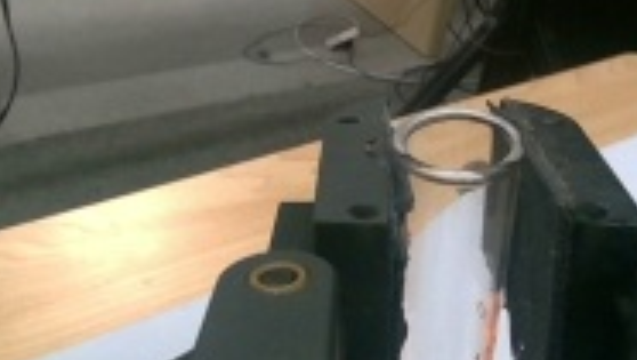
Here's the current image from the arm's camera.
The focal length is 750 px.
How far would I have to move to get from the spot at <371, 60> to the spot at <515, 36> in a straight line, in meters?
approx. 0.52 m
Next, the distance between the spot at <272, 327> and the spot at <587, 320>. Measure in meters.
approx. 0.04 m
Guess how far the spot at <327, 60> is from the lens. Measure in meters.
approx. 1.92 m
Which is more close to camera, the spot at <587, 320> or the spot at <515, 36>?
the spot at <587, 320>
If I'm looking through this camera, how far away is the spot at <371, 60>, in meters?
approx. 1.93 m
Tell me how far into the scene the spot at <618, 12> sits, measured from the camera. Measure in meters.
approx. 1.37 m
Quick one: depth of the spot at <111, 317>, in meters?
approx. 0.34 m
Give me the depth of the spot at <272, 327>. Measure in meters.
approx. 0.07 m
